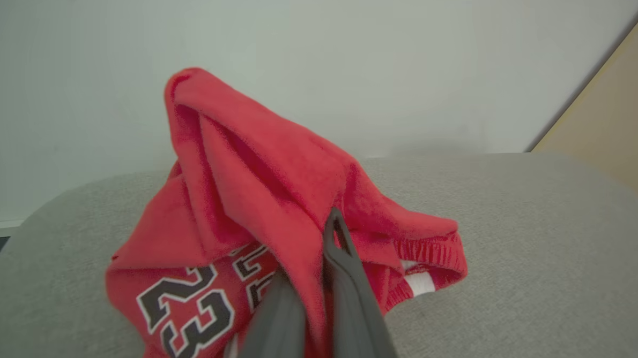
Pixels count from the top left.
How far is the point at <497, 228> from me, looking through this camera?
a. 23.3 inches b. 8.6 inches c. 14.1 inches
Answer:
b.
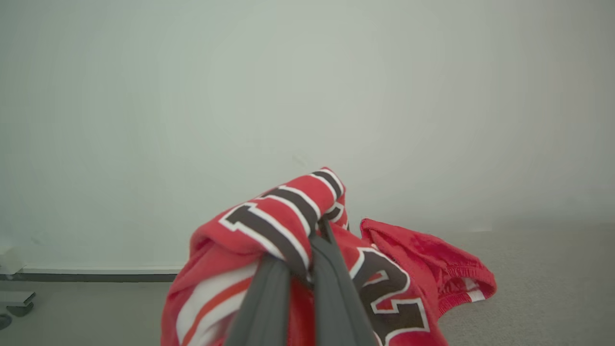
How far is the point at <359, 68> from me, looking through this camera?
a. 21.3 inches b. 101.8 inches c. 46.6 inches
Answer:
a.
